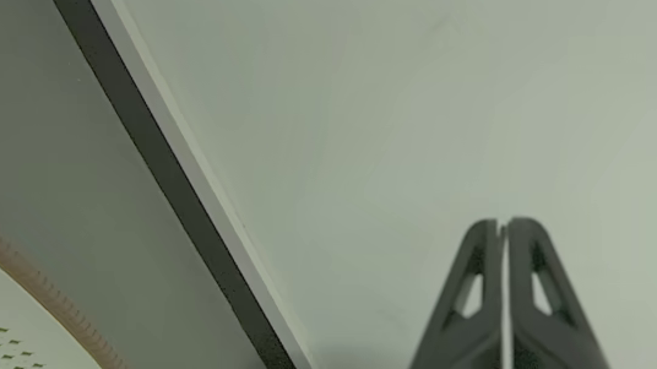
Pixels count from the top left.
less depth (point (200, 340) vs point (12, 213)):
Point (12, 213).
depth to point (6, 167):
617 mm.
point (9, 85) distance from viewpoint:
631 mm.
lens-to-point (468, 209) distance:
667 mm.
